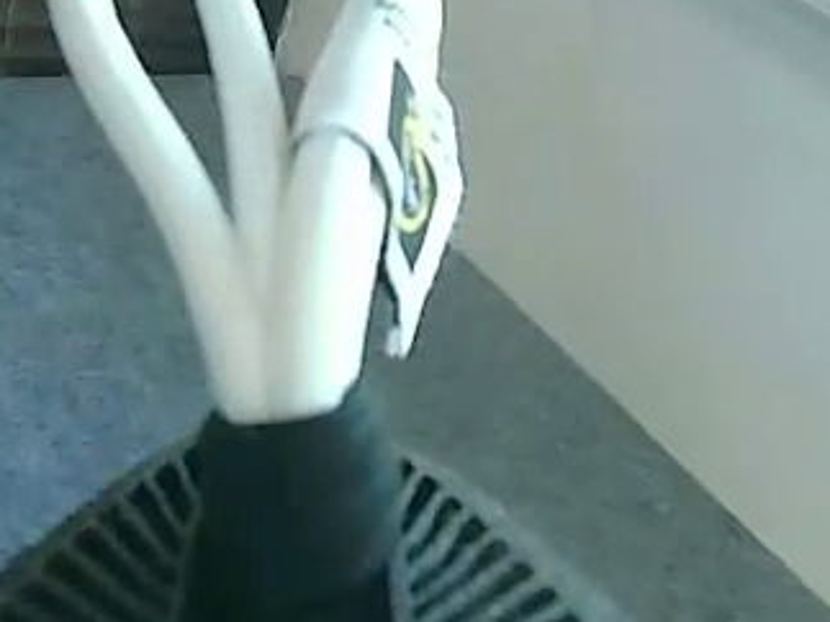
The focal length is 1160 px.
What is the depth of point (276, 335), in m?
0.094
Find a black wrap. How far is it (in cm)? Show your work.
Pixel: (294, 541)
Endpoints: (193, 573), (386, 579)
Size in pixels = √((386 - 193)² + (579 - 573)²) = 193 px
Actual size ≈ 1.7 cm
Depth = focal length × actual size / size in pixels = 1160 × 1.7 / 193 = 10.2 cm
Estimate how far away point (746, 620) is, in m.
0.522
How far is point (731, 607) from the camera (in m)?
0.525
